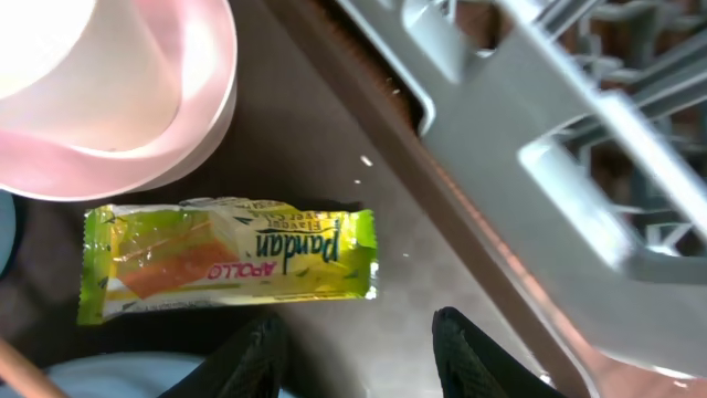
(1) Estimate the actual length of the yellow-green wrapper.
a: 51.5 centimetres
b: 13.6 centimetres
c: 21.2 centimetres
d: 33.0 centimetres
Solution: b
(2) is the yellow-green wrapper thinner than 7 centimetres across
a: No
b: Yes
Solution: b
(3) Distance, the pink bowl at <50, 171> to the yellow-green wrapper at <227, 250>?
a: 7.7 centimetres
b: 14.6 centimetres
c: 27.8 centimetres
Solution: a
